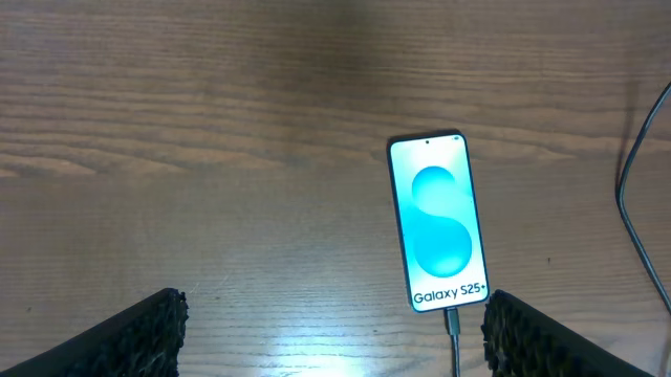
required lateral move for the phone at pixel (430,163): right
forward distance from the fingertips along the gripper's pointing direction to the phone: 22.0 centimeters
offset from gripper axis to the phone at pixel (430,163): right by 8.5 centimeters and down by 4.4 centimeters
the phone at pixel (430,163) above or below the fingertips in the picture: above
